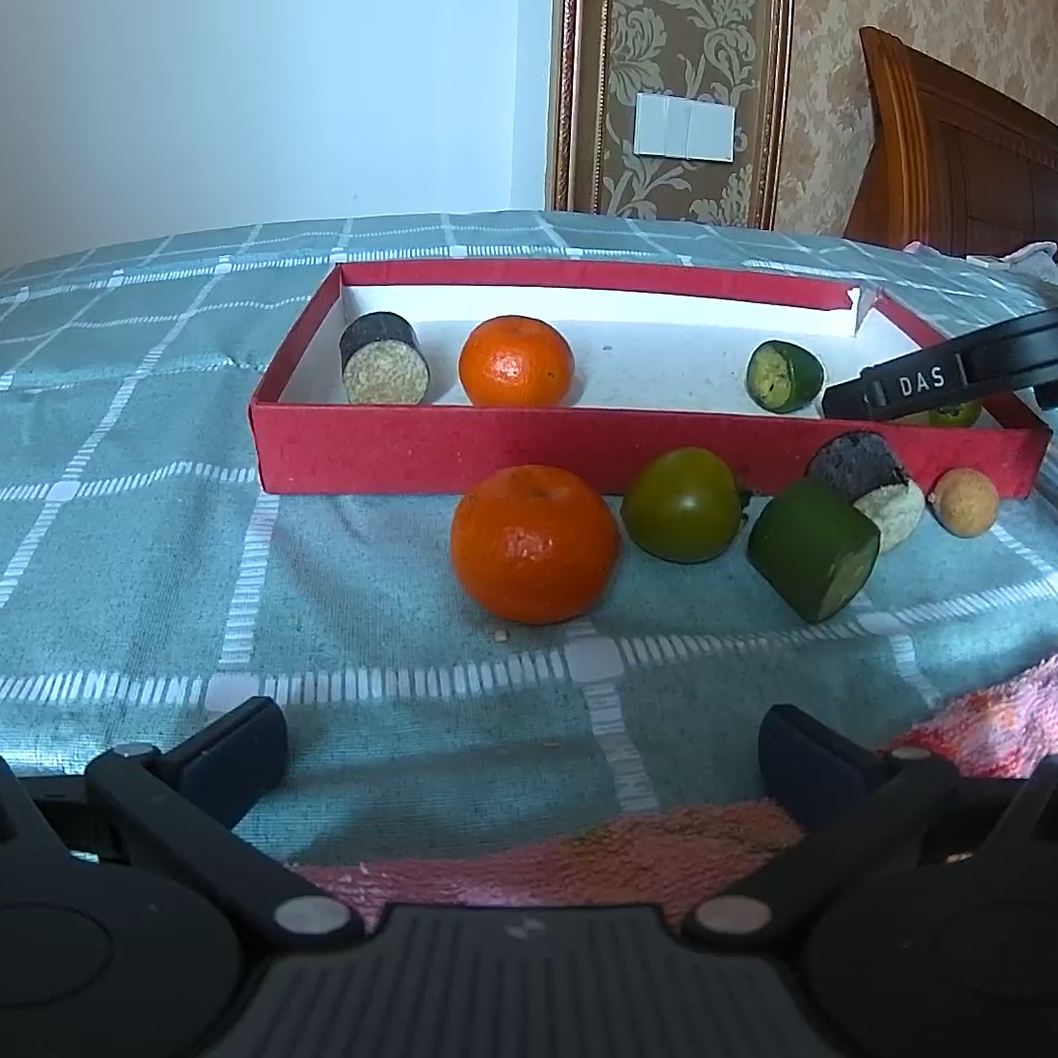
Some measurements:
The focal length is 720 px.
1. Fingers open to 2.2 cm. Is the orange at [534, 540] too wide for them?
yes
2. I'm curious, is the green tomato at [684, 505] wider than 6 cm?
no
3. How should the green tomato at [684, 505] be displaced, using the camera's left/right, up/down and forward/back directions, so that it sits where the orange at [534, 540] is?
4.2 cm to the left, 0.9 cm down, 2.5 cm back
